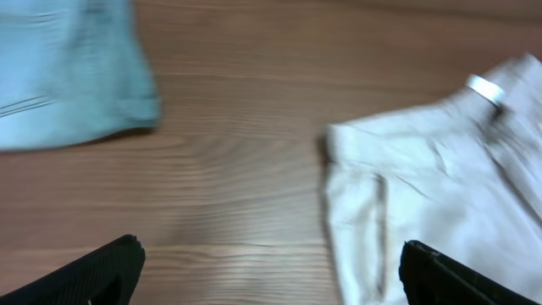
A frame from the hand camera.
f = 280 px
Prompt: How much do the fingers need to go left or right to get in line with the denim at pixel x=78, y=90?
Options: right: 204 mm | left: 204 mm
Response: left: 204 mm

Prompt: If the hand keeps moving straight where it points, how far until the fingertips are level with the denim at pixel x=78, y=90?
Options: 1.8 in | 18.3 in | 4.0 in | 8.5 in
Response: 8.5 in

